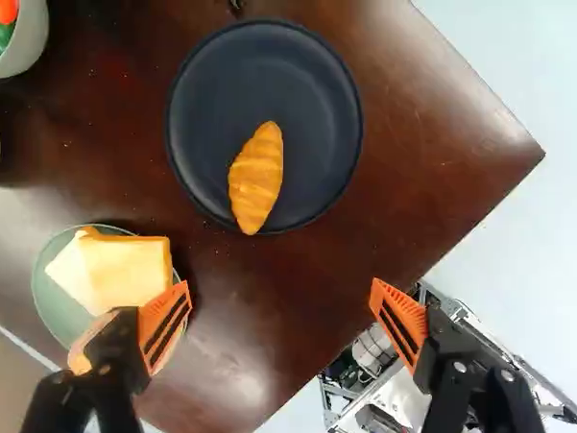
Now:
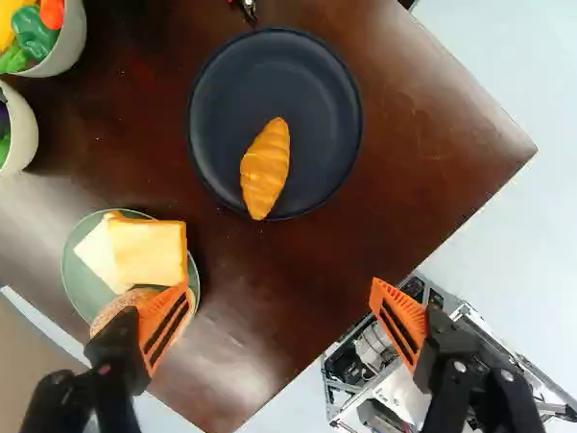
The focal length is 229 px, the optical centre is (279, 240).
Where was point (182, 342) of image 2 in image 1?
[171, 364]
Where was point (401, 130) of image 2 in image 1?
[404, 134]
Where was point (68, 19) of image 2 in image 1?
[24, 11]
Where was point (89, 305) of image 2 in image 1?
[66, 329]
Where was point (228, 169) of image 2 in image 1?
[214, 179]
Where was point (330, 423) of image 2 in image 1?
[328, 431]
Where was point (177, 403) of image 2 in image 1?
[168, 426]
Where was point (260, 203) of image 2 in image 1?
[252, 216]
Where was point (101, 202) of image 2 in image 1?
[74, 216]
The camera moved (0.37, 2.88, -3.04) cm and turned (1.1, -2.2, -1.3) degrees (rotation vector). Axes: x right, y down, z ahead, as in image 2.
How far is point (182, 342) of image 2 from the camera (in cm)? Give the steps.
Same point in image 1: (171, 364)
Lens distortion: small
Without the rotation = (171, 364) rotated by (-1.1, 2.2, 1.3) degrees = (178, 365)
Shift in y = 365 - 342 = 23 px
Pixels from centre = 365 - 240 = 125 px
Depth = (focal length · move down - pixels from centre · move ahead) / shift = (229 · 2.88 - 125 · (-3.04)) / 23 = (659.52 - (-380)) / 23 = 1039.52 / 23 = 45.2 cm
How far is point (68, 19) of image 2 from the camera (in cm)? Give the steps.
Same point in image 1: (24, 11)
Lens distortion: too large to triangulate
Estimated depth ≈ 27.3 cm
